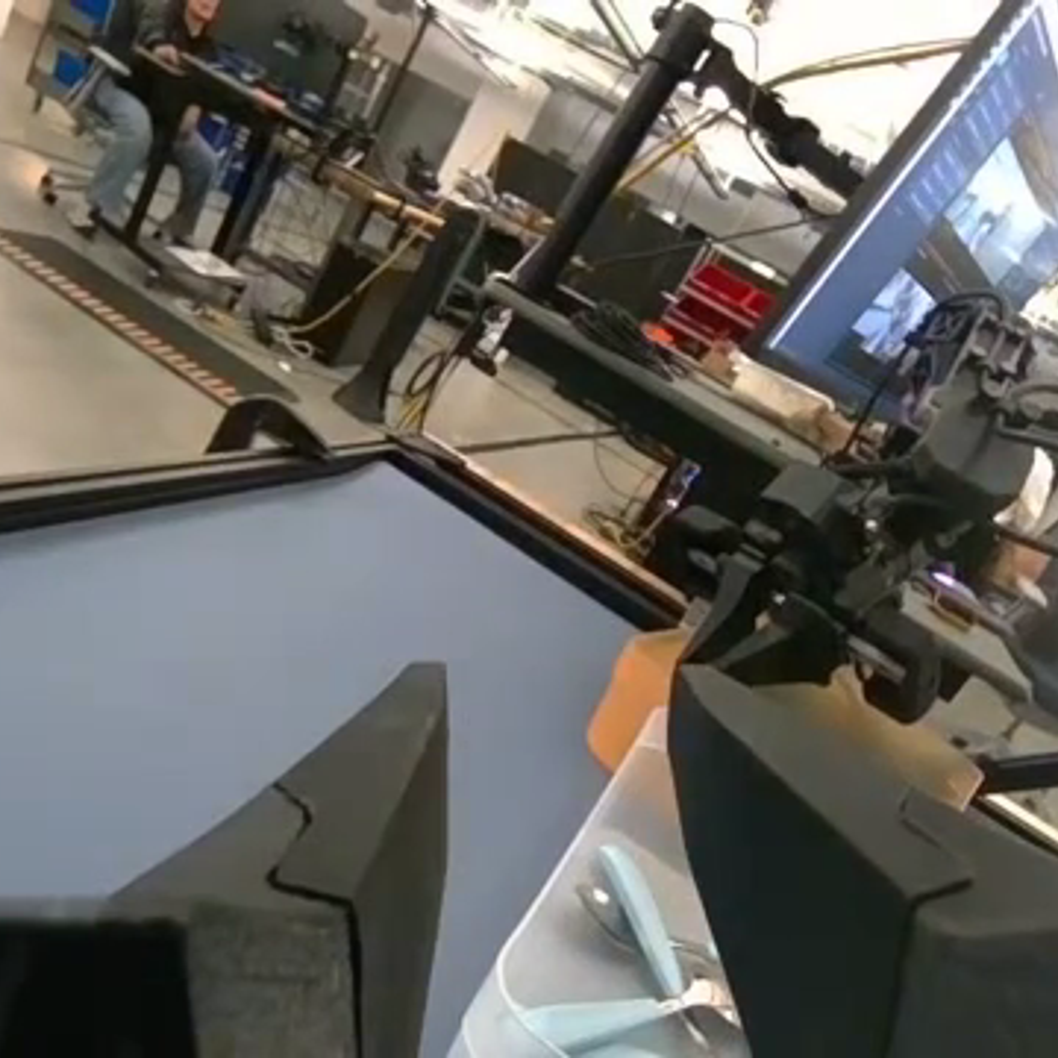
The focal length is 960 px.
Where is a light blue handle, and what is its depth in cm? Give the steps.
Location: (624, 877)
Opposite edges: (609, 843), (680, 992)
Apparent size = √((680 - 609)² + (992 - 843)²) = 165 px
Real size ≈ 7.2 cm
Depth = focal length × real size / apparent size = 960 × 7.2 / 165 = 41.9 cm
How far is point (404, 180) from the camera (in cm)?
363.9
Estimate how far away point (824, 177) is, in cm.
103.5
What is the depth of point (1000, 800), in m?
0.75
